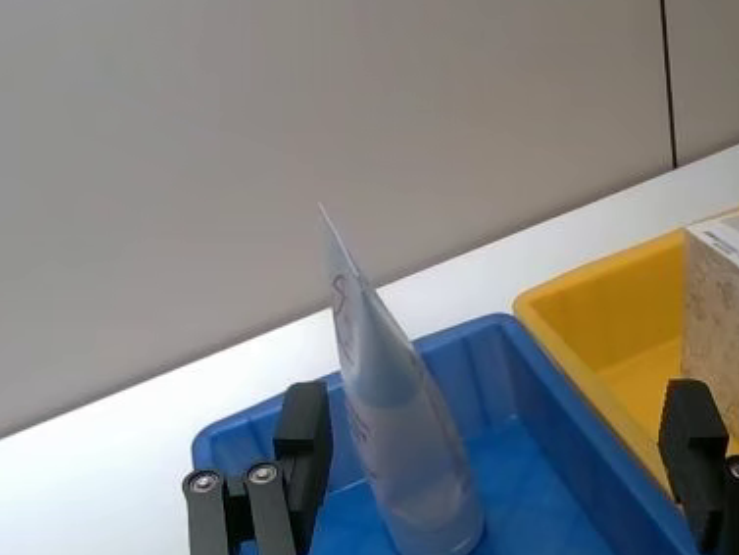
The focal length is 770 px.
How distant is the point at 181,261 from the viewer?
553 millimetres

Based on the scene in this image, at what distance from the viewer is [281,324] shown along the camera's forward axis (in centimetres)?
60.2

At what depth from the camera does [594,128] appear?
0.633 m

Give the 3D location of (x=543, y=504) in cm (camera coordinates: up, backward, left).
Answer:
(-11.2, -36.9, -8.6)

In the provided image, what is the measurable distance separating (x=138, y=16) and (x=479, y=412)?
30.4cm

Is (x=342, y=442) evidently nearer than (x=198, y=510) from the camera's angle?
No

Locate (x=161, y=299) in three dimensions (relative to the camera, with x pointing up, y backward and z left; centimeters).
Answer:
(-1.6, -55.9, 14.3)

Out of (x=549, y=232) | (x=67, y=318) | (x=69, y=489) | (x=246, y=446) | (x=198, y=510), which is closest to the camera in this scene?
(x=198, y=510)

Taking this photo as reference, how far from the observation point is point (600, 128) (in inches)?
25.00

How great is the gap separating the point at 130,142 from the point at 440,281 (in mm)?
234

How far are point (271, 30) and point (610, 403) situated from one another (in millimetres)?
324

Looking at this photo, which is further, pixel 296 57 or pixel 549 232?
pixel 549 232

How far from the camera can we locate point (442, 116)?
0.579 metres

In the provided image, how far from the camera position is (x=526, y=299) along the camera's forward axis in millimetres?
416

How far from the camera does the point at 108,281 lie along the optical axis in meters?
0.540

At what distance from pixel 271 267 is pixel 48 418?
0.186 m

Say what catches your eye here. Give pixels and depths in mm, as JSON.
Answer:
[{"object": "pale tube", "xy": [389, 408], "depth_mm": 302}, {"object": "blue tray", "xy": [559, 420], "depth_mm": 346}]

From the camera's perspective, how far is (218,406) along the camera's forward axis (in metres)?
0.512
